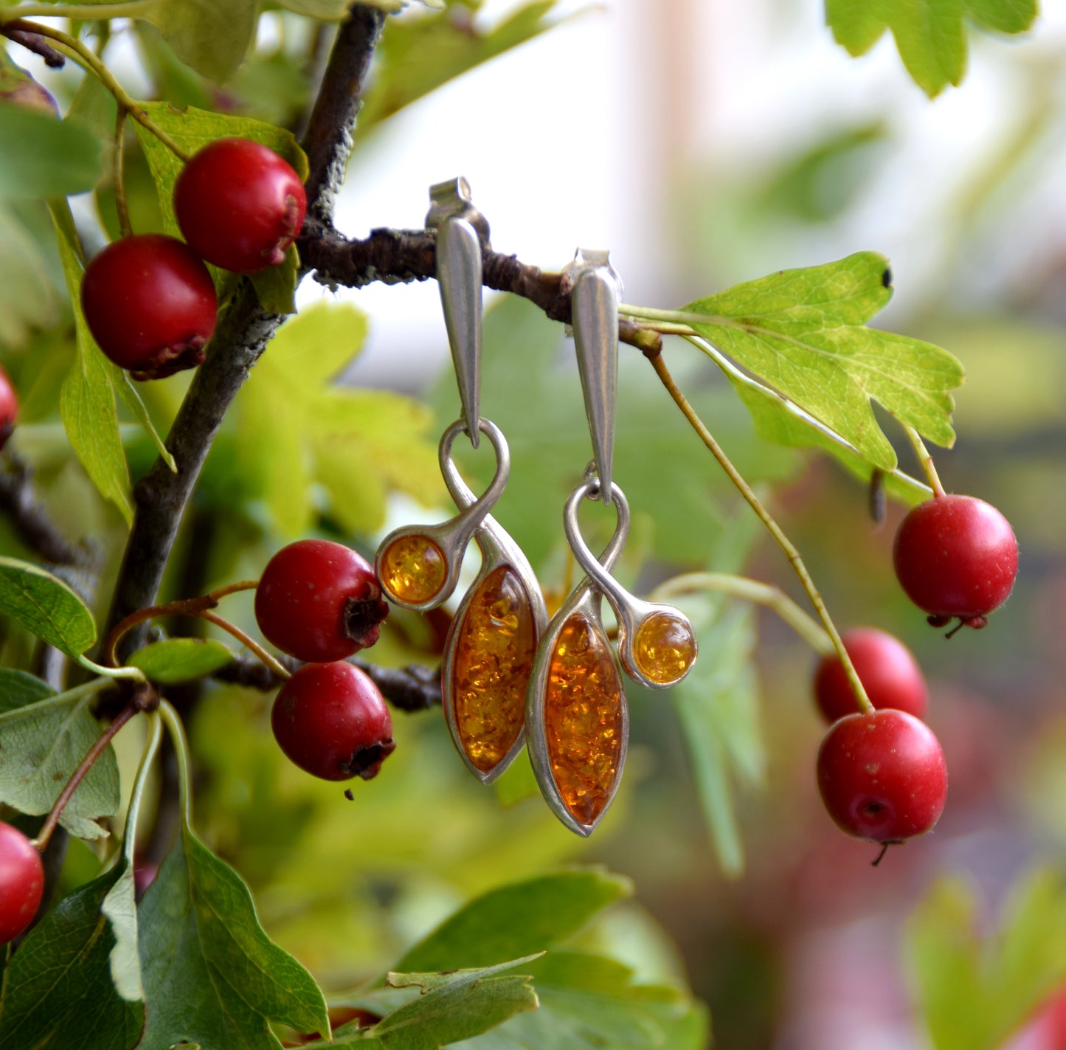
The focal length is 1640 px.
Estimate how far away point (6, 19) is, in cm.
10.7
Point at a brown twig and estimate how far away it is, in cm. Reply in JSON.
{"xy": [237, 340], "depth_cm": 11.5}
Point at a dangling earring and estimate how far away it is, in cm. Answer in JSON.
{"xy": [441, 550], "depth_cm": 12.1}
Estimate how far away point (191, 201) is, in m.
0.106
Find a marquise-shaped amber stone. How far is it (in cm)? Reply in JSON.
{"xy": [584, 719], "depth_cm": 12.2}
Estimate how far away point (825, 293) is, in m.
0.119
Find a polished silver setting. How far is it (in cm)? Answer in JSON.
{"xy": [541, 668], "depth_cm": 12.0}
